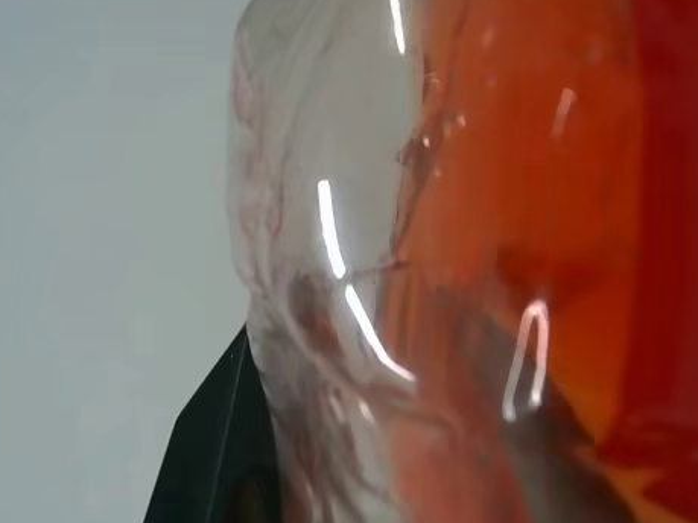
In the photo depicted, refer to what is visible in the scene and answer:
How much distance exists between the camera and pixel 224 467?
6.7cm

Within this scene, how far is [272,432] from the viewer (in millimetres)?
77

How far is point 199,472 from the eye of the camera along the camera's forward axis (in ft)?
0.218

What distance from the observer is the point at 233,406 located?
73 mm

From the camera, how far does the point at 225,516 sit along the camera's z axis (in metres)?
0.065

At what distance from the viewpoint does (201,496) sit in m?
0.065

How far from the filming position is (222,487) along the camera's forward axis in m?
0.066
